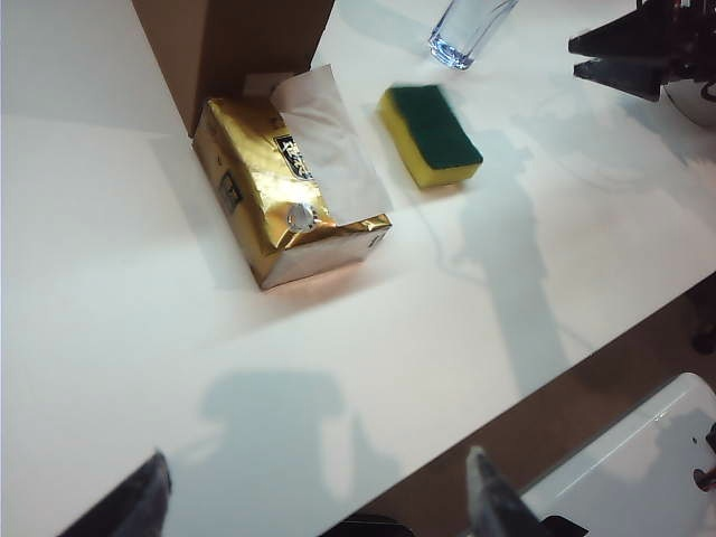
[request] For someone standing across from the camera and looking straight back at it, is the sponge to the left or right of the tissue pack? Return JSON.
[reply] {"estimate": "left"}
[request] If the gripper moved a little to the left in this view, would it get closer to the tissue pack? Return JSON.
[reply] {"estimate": "yes"}
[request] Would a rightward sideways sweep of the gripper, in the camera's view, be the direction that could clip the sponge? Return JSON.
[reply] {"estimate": "yes"}
